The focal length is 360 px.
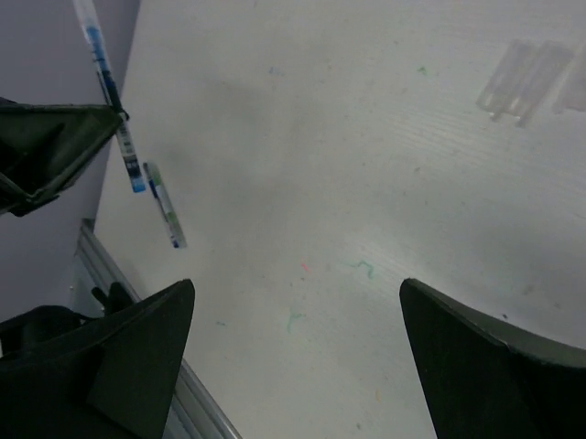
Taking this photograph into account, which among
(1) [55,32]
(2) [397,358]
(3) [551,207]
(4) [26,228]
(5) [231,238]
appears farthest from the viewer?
(4) [26,228]

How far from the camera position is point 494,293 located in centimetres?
21.5

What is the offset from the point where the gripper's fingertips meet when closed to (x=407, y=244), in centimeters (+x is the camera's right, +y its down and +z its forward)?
(7.7, -0.4, 10.3)

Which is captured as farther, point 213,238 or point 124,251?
point 124,251

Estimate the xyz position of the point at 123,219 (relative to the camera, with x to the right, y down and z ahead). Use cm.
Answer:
(-28.6, -1.0, 57.8)

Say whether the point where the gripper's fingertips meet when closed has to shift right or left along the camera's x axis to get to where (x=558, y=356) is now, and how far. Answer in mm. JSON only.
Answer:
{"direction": "right", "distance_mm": 50}

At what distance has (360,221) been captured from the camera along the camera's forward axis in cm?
27.9

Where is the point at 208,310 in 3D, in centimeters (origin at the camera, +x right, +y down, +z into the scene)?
(-10.5, 9.7, 41.0)

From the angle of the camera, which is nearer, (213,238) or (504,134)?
(504,134)

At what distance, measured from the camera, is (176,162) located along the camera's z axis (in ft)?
1.536

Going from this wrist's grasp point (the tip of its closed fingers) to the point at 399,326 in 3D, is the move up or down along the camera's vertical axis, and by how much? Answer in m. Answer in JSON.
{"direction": "down", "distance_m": 0.054}

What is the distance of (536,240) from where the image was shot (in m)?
0.201

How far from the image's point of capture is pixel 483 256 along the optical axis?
0.219 metres

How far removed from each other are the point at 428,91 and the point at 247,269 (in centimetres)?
23.1

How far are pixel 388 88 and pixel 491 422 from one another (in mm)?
238

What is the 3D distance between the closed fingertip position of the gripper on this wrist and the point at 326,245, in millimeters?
153

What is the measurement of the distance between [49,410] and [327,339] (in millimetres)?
252

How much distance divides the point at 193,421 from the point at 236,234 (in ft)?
0.743

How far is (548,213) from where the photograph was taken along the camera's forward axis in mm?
198

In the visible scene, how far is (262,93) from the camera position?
0.360 meters

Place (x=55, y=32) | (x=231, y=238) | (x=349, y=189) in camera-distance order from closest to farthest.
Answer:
(x=349, y=189), (x=231, y=238), (x=55, y=32)

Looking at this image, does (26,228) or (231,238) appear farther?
(26,228)

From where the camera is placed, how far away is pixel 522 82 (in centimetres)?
20.8

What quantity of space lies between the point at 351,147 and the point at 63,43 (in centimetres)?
53.4

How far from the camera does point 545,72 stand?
0.200 meters

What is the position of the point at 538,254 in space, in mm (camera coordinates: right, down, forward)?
(134, 17, 200)

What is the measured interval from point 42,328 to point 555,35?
53.6 centimetres
